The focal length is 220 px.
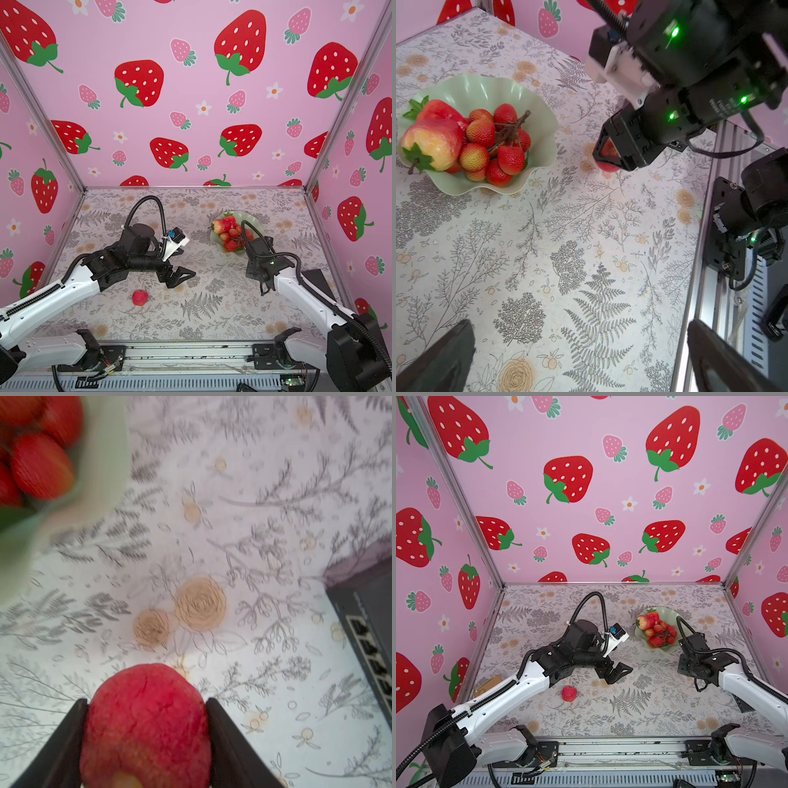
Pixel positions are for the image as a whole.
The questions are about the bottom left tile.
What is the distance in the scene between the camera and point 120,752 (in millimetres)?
70

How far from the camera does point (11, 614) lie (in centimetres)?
13.9

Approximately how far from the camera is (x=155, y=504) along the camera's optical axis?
166 mm

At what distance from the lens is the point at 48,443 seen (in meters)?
0.117

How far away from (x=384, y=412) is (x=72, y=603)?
287mm

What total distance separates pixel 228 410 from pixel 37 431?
14.5cm

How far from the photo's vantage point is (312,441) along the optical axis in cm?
19.7

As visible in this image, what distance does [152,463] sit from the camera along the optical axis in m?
0.166

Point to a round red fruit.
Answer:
(145, 725)

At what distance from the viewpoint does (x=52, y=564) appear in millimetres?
147

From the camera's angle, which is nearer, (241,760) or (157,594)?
(241,760)

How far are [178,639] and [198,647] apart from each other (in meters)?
0.016

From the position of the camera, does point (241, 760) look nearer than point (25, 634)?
Yes

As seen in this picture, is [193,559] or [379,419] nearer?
[193,559]

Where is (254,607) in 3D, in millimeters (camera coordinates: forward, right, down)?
(183, 42, 11)

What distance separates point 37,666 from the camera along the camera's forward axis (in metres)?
0.143

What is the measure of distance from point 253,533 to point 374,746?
17.7cm

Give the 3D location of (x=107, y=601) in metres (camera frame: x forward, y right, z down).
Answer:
(0.156, -0.067, 0.007)
